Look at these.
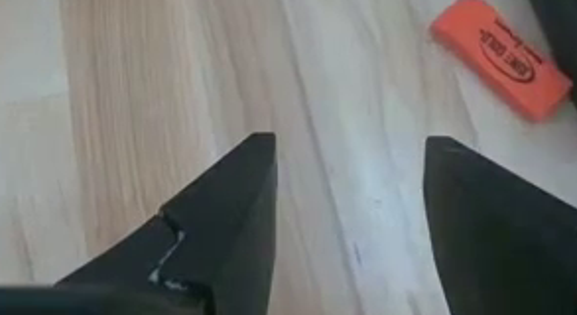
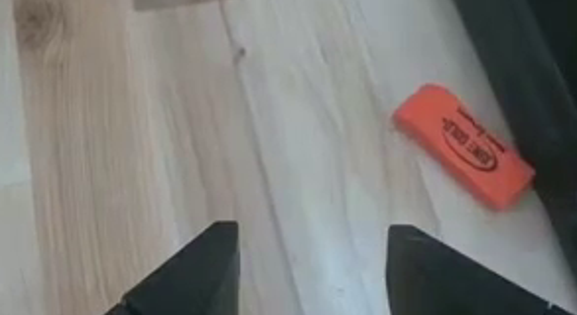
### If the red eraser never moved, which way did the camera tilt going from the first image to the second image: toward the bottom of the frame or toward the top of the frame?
Toward the top of the frame

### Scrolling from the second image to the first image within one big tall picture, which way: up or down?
Down

